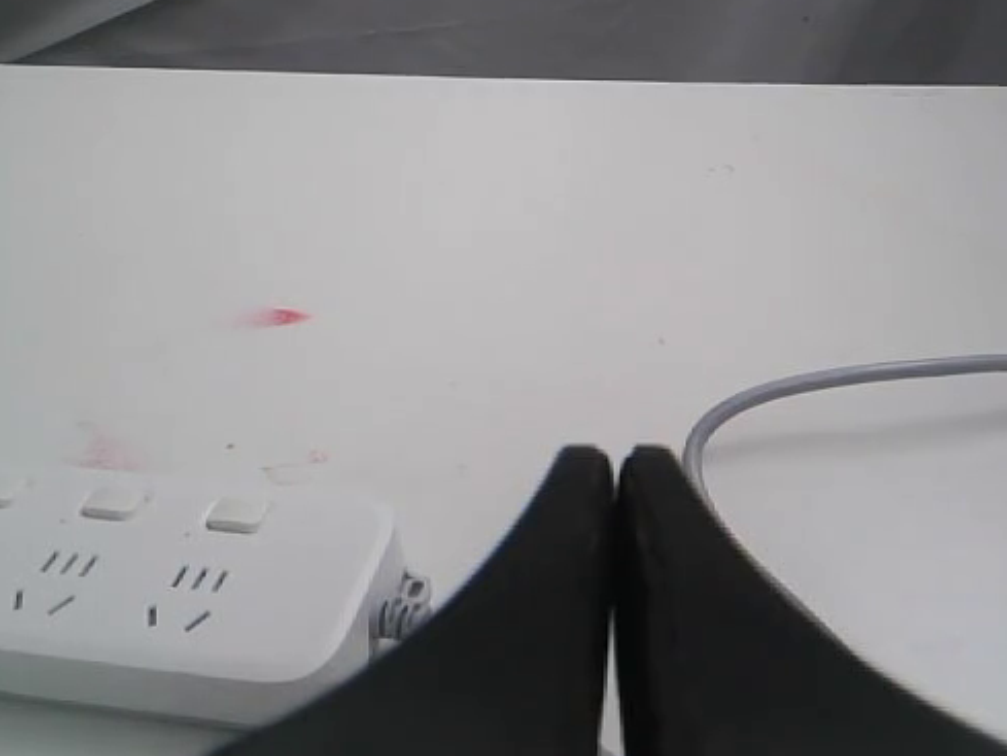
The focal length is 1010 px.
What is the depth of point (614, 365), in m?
0.43
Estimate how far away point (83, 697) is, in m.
0.30
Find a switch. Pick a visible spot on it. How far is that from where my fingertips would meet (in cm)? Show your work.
Where the fingertips would meet: at (613, 570), depth ~ 12.0 cm
Switch: at (229, 513), depth ~ 31.7 cm
Forward = object depth - fingertip depth = 31.7 - 12.0 = 19.7 cm
Right of the fingertips ~ -11.7 cm
Down from the fingertips ~ 3.7 cm
Distance = sqrt(forward**2 + right**2 + down**2) = sqrt(19.7**2 + (-11.7)**2 + 3.7**2) = 23.2 cm
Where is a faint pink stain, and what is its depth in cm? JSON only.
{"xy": [266, 318], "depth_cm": 46.6}
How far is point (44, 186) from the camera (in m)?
0.57
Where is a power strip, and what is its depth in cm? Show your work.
Pixel: (106, 588)
Edge pixels: (170, 715), (190, 481)
Size in pixels = sqrt((190 - 170)**2 + (715 - 481)**2) = 235 px
Actual size ~ 7.1 cm
Distance from the camera = focal length * actual size / size in pixels = 1010 * 7.1 / 235 = 30.5 cm
